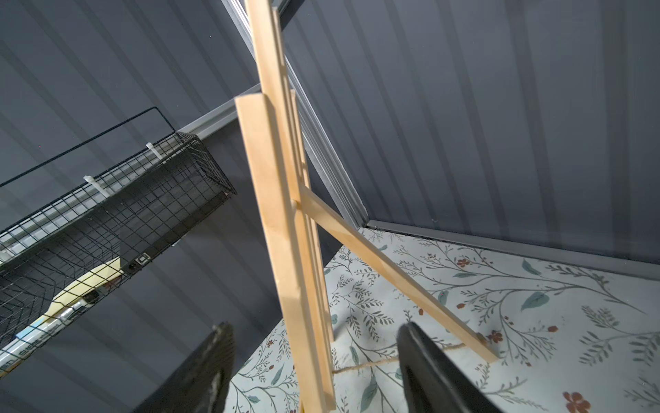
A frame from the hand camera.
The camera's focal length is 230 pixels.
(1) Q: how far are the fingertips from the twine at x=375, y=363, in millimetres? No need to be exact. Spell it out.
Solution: Two hundred sixty-seven millimetres.
